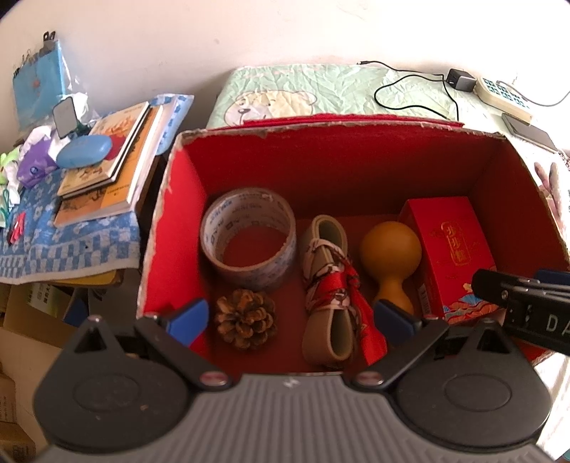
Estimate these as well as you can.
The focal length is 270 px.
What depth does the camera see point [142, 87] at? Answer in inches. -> roughly 20.1 inches
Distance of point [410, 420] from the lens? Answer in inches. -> roughly 1.7 inches
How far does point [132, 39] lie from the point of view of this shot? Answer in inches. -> roughly 15.4 inches
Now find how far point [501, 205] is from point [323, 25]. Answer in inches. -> roughly 19.0 inches
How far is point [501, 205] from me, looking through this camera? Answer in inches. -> roughly 8.0 inches
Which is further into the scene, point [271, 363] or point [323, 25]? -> point [323, 25]
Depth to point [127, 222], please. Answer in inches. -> roughly 12.3 inches
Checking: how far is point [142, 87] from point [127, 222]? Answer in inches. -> roughly 17.1 inches
